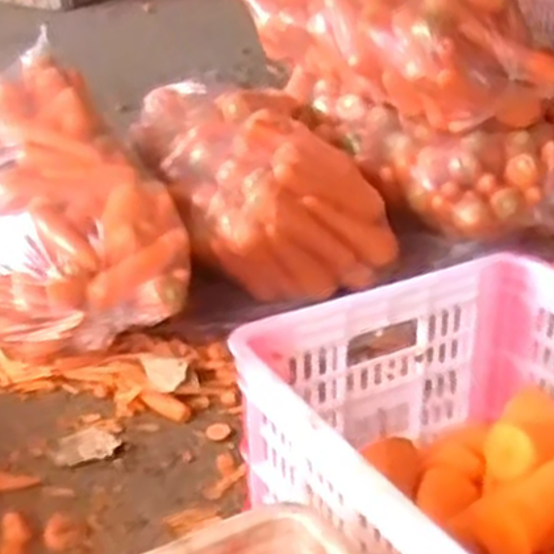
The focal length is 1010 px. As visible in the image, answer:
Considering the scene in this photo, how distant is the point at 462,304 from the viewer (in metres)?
1.00

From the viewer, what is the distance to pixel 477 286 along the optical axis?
1000 millimetres

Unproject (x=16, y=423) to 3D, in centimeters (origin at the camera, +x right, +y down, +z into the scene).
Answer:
(-31.4, 17.6, 122.4)

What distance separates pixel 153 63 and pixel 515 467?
1.73 meters

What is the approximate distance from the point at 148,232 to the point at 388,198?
1.470ft

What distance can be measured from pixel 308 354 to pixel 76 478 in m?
0.37

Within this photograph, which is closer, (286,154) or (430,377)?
(430,377)

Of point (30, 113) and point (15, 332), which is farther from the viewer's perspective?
point (30, 113)

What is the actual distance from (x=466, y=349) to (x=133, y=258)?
18.15 inches

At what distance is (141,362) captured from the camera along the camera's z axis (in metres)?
1.30

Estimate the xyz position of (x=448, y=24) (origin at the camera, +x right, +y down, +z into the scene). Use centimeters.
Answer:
(25.0, -36.9, 148.4)

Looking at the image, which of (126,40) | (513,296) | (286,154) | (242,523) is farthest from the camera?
(126,40)

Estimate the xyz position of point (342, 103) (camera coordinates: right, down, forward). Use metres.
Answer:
(0.108, -0.283, 1.661)

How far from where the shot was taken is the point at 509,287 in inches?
39.90

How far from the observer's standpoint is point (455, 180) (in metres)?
1.50

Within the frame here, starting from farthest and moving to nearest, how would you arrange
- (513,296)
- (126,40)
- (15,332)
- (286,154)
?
1. (126,40)
2. (286,154)
3. (15,332)
4. (513,296)

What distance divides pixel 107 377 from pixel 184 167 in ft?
1.23

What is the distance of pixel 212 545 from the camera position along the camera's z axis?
0.69 meters

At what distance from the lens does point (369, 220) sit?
4.802 ft

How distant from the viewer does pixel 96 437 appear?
1.20 m

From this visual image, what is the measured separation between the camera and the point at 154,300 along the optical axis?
128.3 centimetres

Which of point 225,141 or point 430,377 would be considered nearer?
point 430,377

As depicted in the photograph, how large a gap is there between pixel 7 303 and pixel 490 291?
602mm
